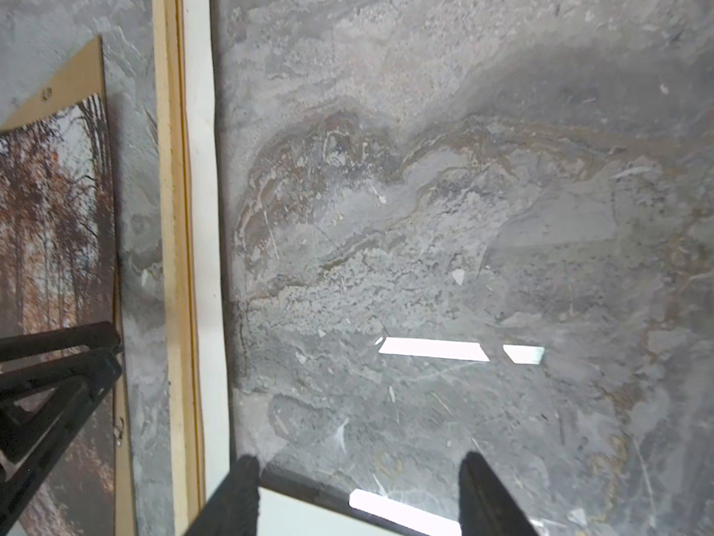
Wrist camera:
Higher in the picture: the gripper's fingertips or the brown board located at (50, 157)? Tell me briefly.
In the picture, the brown board located at (50, 157) appears higher than the gripper's fingertips.

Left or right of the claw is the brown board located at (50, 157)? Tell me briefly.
Relative to the gripper, the brown board located at (50, 157) is on the left.

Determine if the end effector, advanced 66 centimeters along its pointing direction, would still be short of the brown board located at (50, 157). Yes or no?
No

